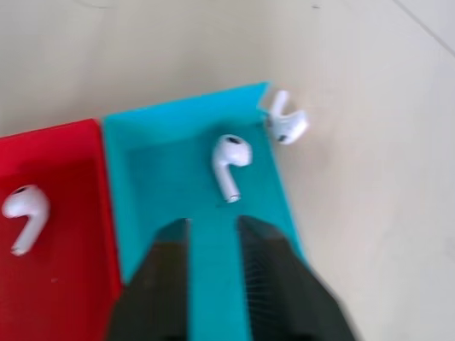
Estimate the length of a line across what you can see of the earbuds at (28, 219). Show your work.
True span ≈ 2.8 cm
Opposite edges: (21, 187), (34, 243)
Apparent span = sqrt((34 - 21)^2 + (243 - 187)^2) = 57 px
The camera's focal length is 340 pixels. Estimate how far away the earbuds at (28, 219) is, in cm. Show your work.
Distance = focal length * true span / apparent span = 340 * 2.8 / 57 = 16.7 cm
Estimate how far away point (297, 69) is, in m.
0.194
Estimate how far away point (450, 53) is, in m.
0.196
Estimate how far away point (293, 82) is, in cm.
19.2
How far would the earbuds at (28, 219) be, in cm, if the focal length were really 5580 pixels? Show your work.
Distance = focal length * true span / apparent span = 5580 * 2.8 / 57 = 274.1 cm
